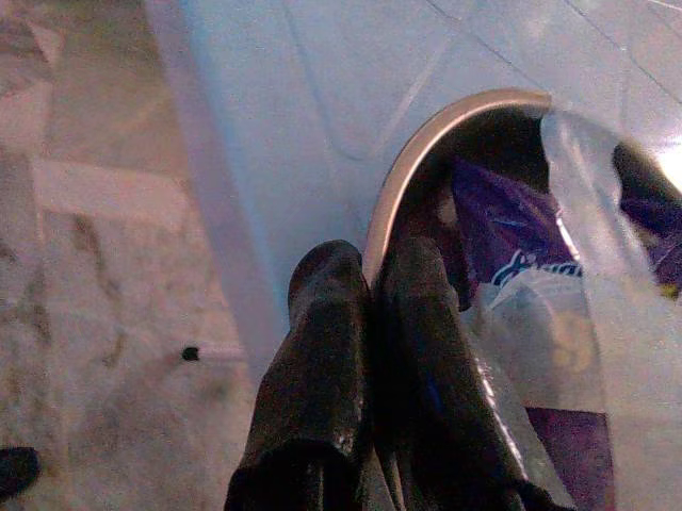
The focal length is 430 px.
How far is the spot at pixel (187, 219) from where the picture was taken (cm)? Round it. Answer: Roughly 84 cm.
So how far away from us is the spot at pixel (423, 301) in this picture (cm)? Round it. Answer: It's 7 cm away.
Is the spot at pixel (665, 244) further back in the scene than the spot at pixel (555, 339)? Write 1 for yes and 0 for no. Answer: 1
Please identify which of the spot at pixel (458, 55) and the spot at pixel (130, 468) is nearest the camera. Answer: The spot at pixel (458, 55) is closest.
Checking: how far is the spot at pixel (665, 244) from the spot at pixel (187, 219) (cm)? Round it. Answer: Roughly 81 cm.
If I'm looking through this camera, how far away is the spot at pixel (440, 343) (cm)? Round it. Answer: Around 6 cm.
